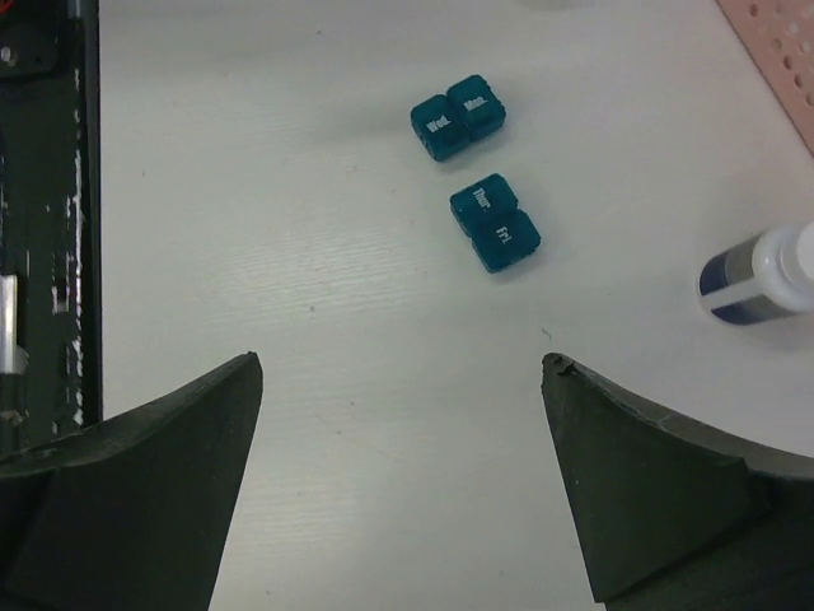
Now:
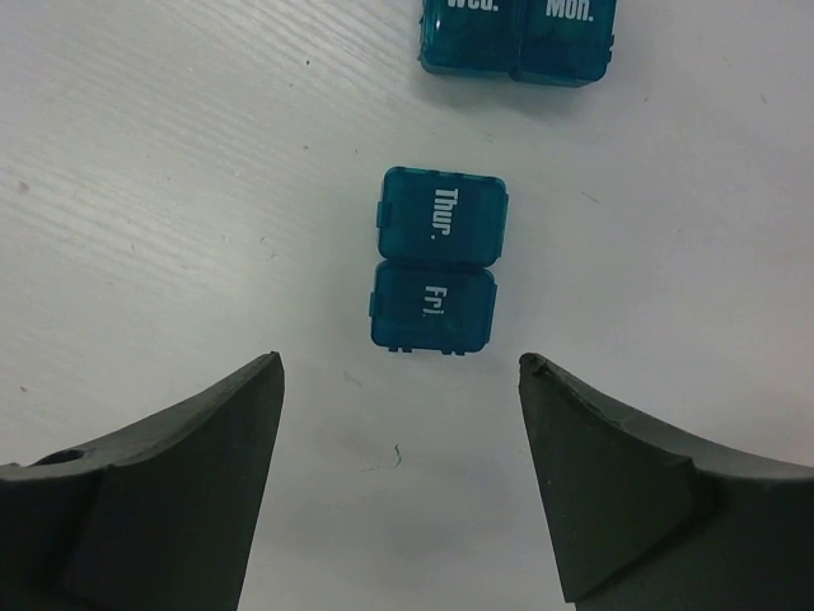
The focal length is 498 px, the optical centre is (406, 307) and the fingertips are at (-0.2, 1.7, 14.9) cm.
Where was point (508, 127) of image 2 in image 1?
[487, 160]
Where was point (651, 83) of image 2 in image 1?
[533, 105]
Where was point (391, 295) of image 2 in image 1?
[485, 243]
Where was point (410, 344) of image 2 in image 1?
[507, 259]
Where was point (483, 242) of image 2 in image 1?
[507, 199]
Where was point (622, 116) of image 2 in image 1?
[532, 124]
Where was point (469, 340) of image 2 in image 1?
[531, 242]
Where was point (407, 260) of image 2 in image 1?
[481, 224]
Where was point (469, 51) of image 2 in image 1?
[450, 142]
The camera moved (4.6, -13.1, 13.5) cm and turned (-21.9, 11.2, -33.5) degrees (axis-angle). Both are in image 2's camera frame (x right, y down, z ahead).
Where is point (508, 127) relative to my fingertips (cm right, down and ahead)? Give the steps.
Match in image 1: (487, 160)
Lens distortion: small
With the camera's turn undone = (487, 160) rotated by (21.9, -11.2, 33.5) degrees = (537, -7)
Shift in y = -7 - 127 = -134 px
Pixels from centre = -7 - 307 = -314 px
Depth = (focal length * move down - pixels from centre * move ahead) / shift = (498 * (-13.1) - (-314) * 13.5) / (-134) = (-6523.8 - (-4239)) / (-134) = -2284.8 / (-134) = 17.1 cm
Right of the camera = (x - centre x) * depth / focal length = (508 - 406) * 17.1 / 498 = 3.5 cm
Down from the camera = (y - centre y) * depth / focal length = (127 - 307) * 17.1 / 498 = -6.2 cm
From the fingertips = (right, down, depth) - fingertips = (3.5, -6.2, 17.1) - (-0.2, 1.7, 14.9) = (3.7, -7.9, 2.2) cm
Between the fingers? no
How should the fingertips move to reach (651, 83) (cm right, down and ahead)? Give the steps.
Match in image 1: (533, 105)
Lens distortion: small
With the camera's turn undone = (533, 105) rotated by (21.9, -11.2, 33.5) degrees = (618, -31)
Shift in y = -31 - 83 = -114 px
Pixels from centre = -31 - 307 = -338 px
Depth = (focal length * move down - pixels from centre * move ahead) / shift = (498 * (-13.1) - (-338) * 13.5) / (-114) = (-6523.8 - (-4563)) / (-114) = -1960.8 / (-114) = 17.2 cm
Right of the camera ≈ 8.6 cm
Down from the camera ≈ -7.8 cm
From the fingertips = (right, down, depth) - fingertips = (8.6, -7.8, 17.2) - (-0.2, 1.7, 14.9) = (8.8, -9.5, 2.3) cm
Between the fingers? no
